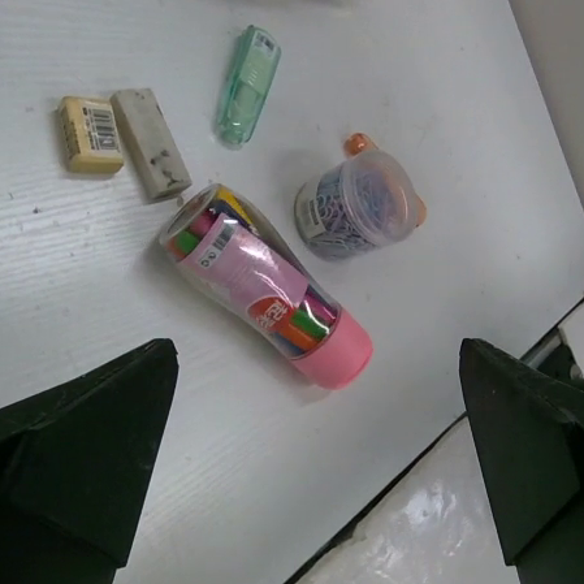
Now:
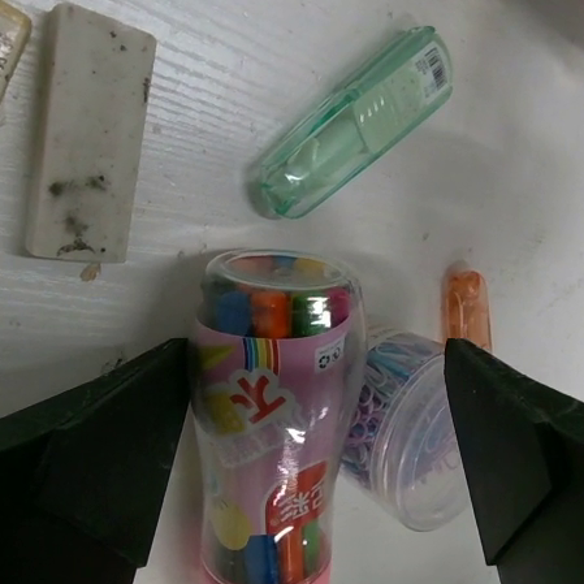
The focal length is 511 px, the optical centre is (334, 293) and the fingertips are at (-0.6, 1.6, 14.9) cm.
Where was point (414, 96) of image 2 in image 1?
[264, 59]
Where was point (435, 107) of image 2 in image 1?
[277, 59]
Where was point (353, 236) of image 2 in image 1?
[280, 142]
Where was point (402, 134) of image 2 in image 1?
[271, 79]
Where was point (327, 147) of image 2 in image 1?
[241, 102]
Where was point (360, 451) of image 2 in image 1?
[344, 225]
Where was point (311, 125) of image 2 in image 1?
[227, 97]
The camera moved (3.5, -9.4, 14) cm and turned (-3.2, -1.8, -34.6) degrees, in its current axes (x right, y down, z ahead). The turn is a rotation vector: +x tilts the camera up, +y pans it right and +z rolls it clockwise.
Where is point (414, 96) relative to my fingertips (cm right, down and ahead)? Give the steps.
In image 1: (264, 59)
Lens distortion: small
Without the rotation = (264, 59) rotated by (3.2, 1.8, 34.6) degrees = (435, 31)
Disparity in y = 31 - 96 = -65 px
Pixels from centre = 31 - 293 = -262 px
Depth = (focal length * move down - pixels from centre * move ahead) / disparity = (511 * (-9.4) - (-262) * 14) / (-65) = (-4803.4 - (-3668)) / (-65) = -1135.4 / (-65) = 17.5 cm
Right of the camera = (x - centre x) * depth / focal length = (414 - 334) * 17.5 / 511 = 2.7 cm
Down from the camera = (y - centre y) * depth / focal length = (96 - 293) * 17.5 / 511 = -6.7 cm
From the fingertips = (right, down, depth) - fingertips = (2.7, -6.7, 17.5) - (-0.6, 1.6, 14.9) = (3.3, -8.3, 2.6) cm
Between the fingers? no
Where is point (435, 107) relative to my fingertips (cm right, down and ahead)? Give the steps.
In image 1: (277, 59)
Lens distortion: small
Without the rotation = (277, 59) rotated by (3.2, 1.8, 34.6) degrees = (446, 39)
Disparity in y = 39 - 107 = -68 px
Pixels from centre = 39 - 293 = -254 px
Depth = (focal length * move down - pixels from centre * move ahead) / disparity = (511 * (-9.4) - (-254) * 14) / (-68) = (-4803.4 - (-3556)) / (-68) = -1247.4 / (-68) = 18.3 cm
Right of the camera = (x - centre x) * depth / focal length = (435 - 334) * 18.3 / 511 = 3.6 cm
Down from the camera = (y - centre y) * depth / focal length = (107 - 293) * 18.3 / 511 = -6.7 cm
From the fingertips = (right, down, depth) - fingertips = (3.6, -6.7, 18.3) - (-0.6, 1.6, 14.9) = (4.2, -8.3, 3.4) cm
Between the fingers? no
